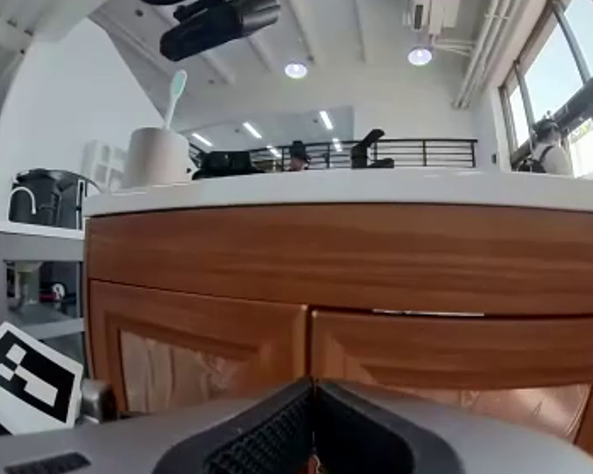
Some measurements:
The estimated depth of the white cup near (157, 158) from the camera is 31.6 centimetres.
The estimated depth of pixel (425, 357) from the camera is 15.4 centimetres.
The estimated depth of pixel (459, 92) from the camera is 554.8 centimetres.
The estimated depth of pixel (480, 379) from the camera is 14.0 centimetres.
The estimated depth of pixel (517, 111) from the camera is 407.4 centimetres.
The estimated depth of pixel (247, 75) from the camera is 795.0 centimetres.
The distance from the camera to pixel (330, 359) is 17.7 centimetres.
